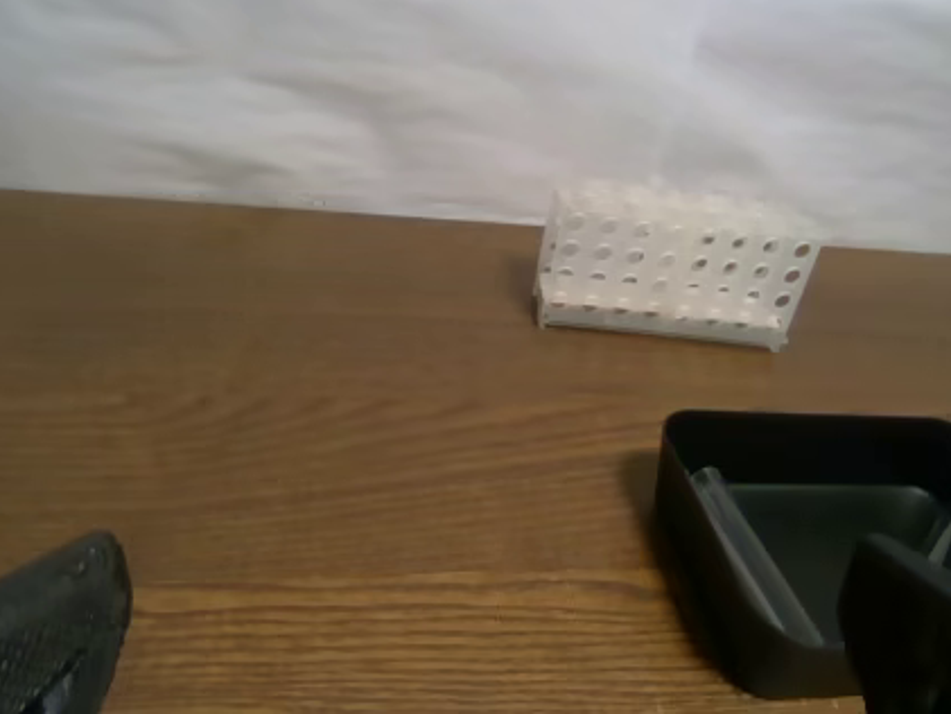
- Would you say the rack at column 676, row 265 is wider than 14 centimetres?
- no
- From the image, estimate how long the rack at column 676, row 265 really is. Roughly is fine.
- 19 centimetres
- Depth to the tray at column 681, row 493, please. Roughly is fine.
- 33 centimetres
